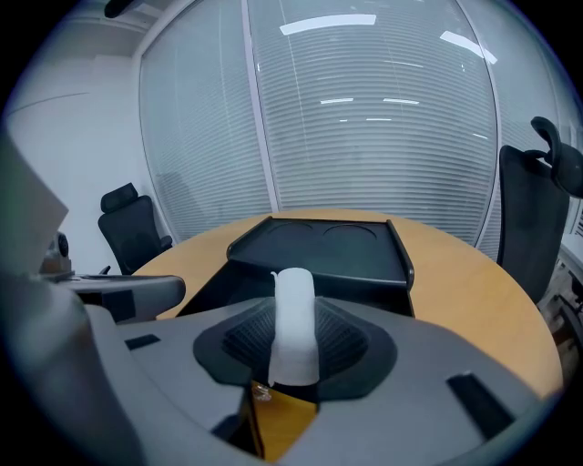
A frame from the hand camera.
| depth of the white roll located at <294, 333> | 3.7in. |
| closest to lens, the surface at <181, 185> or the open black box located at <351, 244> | The open black box located at <351, 244>. |
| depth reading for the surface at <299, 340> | 3.5in. |
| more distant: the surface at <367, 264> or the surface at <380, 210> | The surface at <380, 210>. |
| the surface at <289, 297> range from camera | 4.2in. |
